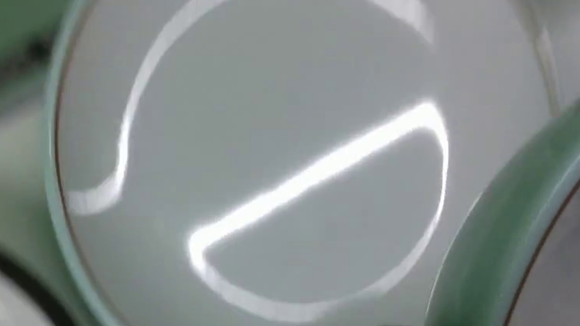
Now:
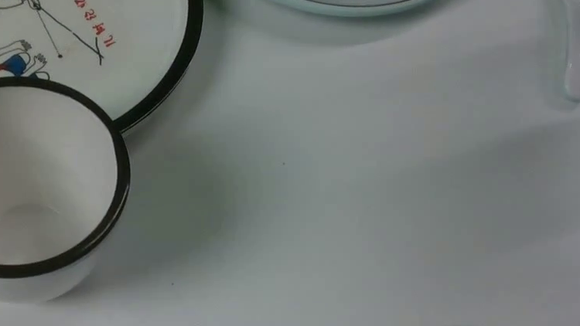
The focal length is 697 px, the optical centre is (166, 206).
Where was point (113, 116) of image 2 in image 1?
out of view
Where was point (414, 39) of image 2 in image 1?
out of view
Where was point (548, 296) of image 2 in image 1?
out of view
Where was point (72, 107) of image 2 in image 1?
out of view
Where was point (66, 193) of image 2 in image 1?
out of view
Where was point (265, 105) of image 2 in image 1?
out of view
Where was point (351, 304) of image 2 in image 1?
out of view
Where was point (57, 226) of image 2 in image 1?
out of view
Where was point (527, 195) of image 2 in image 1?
out of view
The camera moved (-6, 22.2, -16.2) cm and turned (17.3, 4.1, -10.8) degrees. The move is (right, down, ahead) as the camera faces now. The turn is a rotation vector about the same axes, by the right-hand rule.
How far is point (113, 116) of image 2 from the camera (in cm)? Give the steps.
Same point in image 1: out of view, so can't triangulate
Estimated depth ~ 32.1 cm
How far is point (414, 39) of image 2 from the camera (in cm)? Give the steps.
Same point in image 1: out of view, so can't triangulate
Estimated depth ~ 37.7 cm
